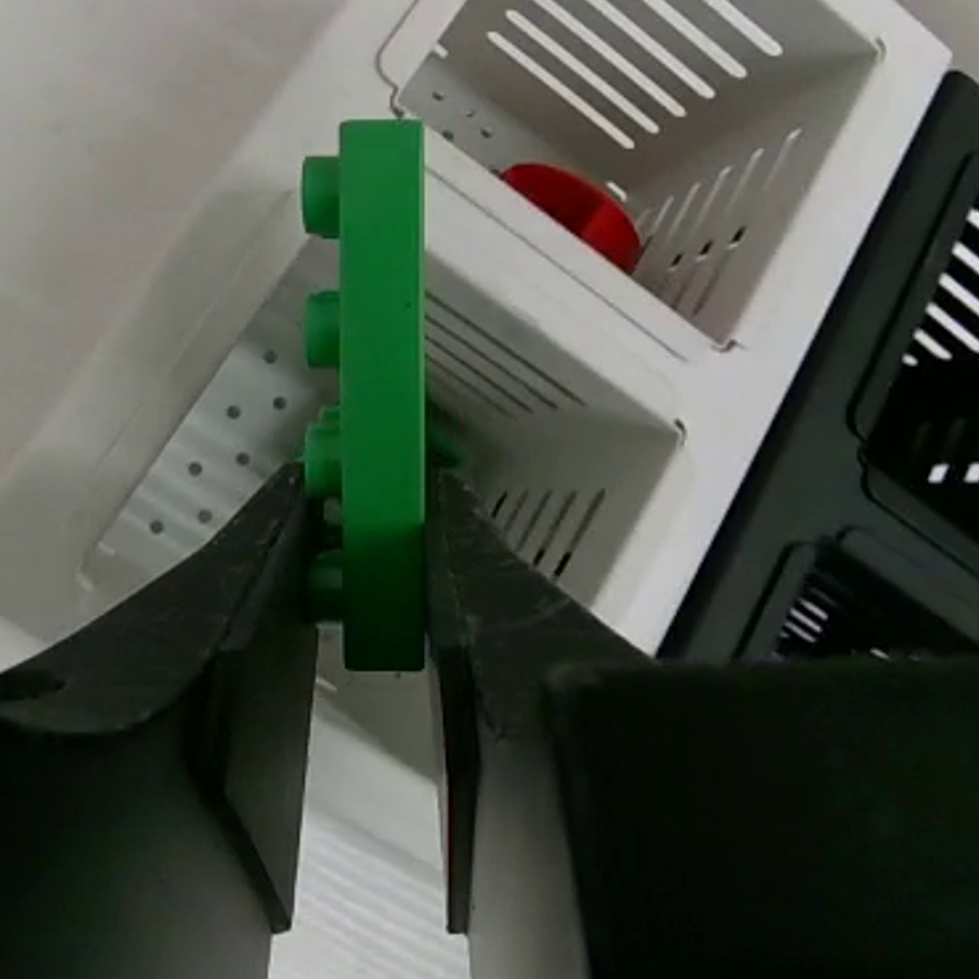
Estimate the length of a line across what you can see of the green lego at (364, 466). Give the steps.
Actual span ≈ 6.1 cm
Opposite edges: (364, 123), (364, 669)
Apparent span = 669 - 123 = 546 px
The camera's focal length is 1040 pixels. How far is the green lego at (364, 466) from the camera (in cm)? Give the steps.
Depth = focal length × actual span / apparent span = 1040 × 6.1 / 546 = 11.6 cm
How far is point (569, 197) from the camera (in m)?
0.234
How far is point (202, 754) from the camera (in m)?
0.063
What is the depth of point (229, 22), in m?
0.302
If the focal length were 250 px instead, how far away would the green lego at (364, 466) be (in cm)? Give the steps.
Depth = focal length × actual span / apparent span = 250 × 6.1 / 546 = 2.8 cm
